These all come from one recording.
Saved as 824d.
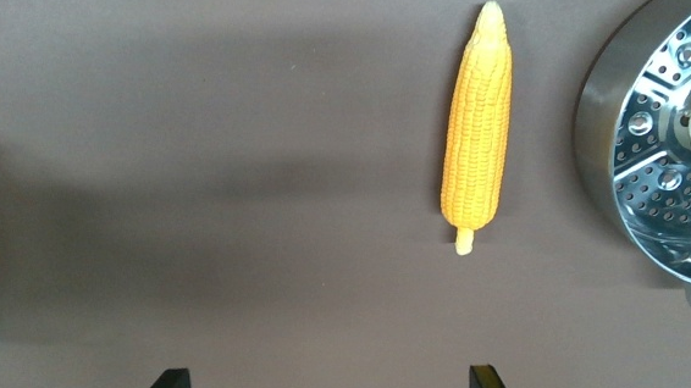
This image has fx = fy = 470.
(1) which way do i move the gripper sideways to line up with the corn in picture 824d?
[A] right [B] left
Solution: A
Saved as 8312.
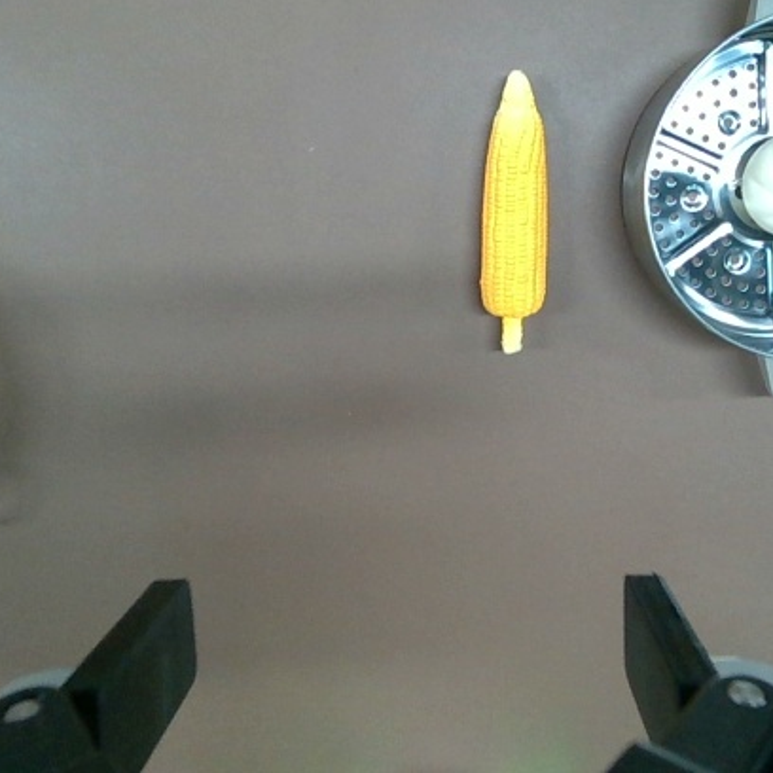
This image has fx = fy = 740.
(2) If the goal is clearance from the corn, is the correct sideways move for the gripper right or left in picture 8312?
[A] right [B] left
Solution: B
